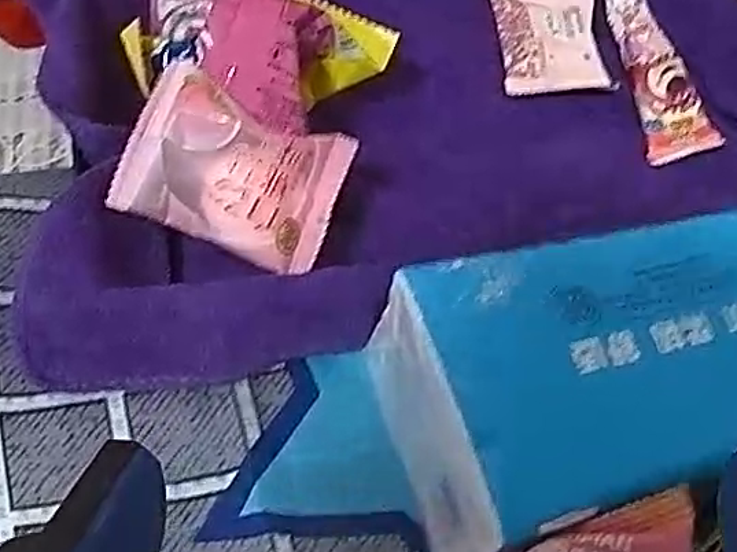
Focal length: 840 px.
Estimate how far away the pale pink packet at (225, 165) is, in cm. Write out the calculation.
Real span ≈ 7.0 cm
Opposite edges: (134, 129), (333, 208)
Apparent span = sqrt((333 - 134)^2 + (208 - 129)^2) = 214 px
Depth = focal length * real span / apparent span = 840 * 7.0 / 214 = 27.5 cm
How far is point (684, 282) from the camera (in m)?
0.262
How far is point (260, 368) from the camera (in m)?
0.268
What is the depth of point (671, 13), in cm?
44.3
